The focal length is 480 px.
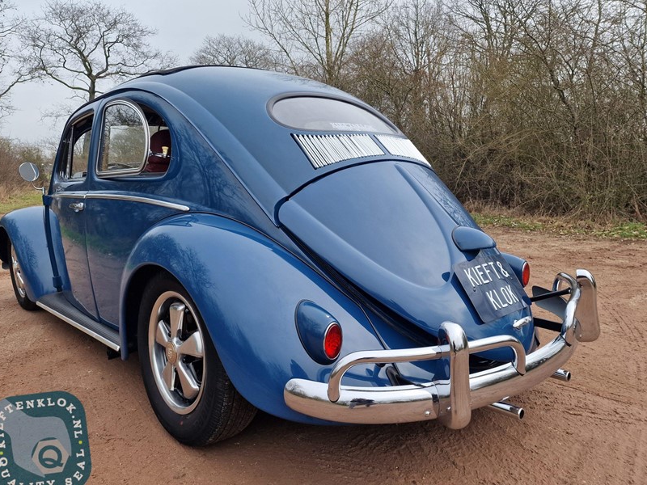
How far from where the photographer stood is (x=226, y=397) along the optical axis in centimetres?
197

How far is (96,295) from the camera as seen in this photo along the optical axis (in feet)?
10.1

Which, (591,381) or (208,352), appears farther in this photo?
(591,381)

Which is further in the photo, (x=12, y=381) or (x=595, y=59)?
(x=595, y=59)

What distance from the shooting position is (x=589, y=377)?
9.59 feet

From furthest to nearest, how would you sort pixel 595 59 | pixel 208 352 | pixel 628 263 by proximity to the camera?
pixel 595 59 > pixel 628 263 > pixel 208 352

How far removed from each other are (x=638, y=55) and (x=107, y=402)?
34.8ft

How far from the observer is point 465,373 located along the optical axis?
161cm

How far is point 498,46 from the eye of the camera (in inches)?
457

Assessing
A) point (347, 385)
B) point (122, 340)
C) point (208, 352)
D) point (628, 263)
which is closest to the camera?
point (347, 385)

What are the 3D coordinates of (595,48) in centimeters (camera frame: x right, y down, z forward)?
(546, -389, 952)

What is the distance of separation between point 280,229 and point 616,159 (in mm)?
9569

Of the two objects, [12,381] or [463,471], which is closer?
[463,471]

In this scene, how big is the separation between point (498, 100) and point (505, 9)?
228 cm

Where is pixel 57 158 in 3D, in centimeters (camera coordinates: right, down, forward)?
(-224, -70, 402)

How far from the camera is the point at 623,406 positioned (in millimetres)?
2551

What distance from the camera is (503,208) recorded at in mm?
11532

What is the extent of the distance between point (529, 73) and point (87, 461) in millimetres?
11191

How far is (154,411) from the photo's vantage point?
2.47 meters

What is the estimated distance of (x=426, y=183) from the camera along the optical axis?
263cm

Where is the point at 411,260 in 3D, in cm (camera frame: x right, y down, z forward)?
(39, 8, 211)

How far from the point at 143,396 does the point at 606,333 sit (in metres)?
3.38

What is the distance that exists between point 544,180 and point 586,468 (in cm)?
942
